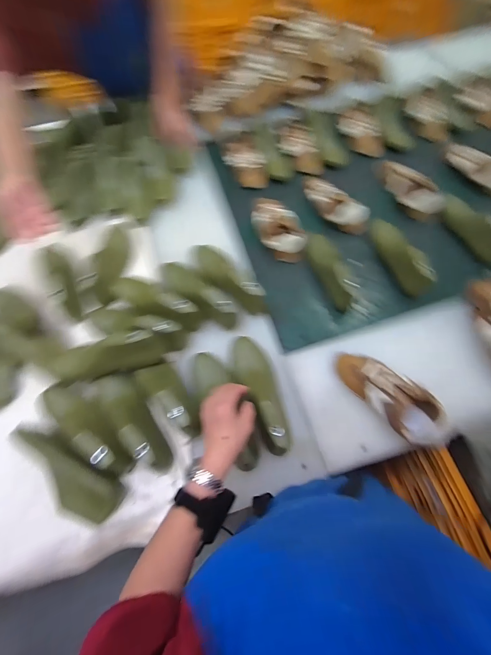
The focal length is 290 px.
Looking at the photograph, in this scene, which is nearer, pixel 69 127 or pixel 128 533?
pixel 128 533

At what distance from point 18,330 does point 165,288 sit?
1.106ft

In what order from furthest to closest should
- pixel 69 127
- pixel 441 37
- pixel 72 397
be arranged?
pixel 441 37, pixel 69 127, pixel 72 397

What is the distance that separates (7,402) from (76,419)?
8.68 inches

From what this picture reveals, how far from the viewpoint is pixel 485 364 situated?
606 millimetres

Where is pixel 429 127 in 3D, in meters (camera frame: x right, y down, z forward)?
(0.610, -0.661, 0.969)

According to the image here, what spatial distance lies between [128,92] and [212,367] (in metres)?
0.850

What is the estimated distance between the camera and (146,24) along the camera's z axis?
0.783m

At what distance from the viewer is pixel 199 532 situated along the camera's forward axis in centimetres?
36.2

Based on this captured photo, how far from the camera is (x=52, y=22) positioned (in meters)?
0.673

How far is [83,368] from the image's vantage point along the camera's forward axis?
0.587 meters

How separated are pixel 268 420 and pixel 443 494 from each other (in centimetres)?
53.8

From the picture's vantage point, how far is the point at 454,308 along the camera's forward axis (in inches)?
25.65

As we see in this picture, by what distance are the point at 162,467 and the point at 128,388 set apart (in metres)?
0.175

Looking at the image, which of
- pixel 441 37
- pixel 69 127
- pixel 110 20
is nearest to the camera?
pixel 110 20

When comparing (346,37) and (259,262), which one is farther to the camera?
(346,37)

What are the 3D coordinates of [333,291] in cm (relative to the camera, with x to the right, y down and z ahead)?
(22.4, -9.1, 74.5)

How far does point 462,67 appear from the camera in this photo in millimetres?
1132

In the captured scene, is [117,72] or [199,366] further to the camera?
[117,72]

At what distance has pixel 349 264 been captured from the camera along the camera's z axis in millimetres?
820

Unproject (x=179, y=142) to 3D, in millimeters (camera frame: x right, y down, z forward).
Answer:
(-206, -580, 916)

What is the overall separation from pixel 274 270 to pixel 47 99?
1391 mm

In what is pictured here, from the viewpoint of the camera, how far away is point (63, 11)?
677 mm
